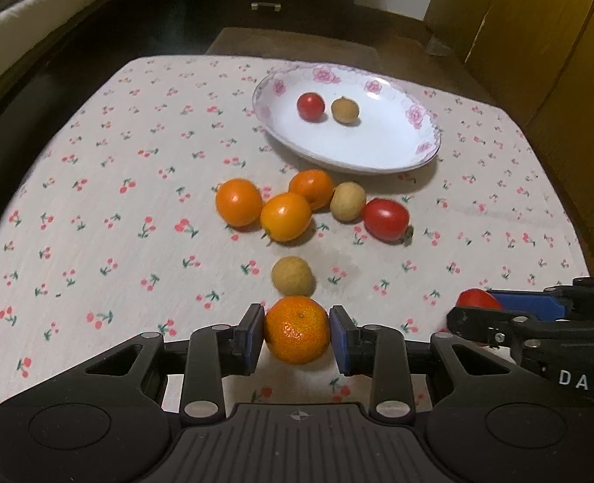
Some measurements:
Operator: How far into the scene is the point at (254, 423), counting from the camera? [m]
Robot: Roughly 0.057 meters from the viewpoint.
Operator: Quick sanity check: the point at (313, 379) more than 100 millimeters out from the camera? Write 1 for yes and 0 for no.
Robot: 1
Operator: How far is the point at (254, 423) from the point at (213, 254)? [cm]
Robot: My estimate is 17.6 centimeters.
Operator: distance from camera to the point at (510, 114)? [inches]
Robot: Looks like 31.2 inches.
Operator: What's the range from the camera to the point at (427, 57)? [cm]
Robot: Estimated at 118.8 centimeters.
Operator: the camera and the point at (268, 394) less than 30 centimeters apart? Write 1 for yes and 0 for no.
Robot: 1
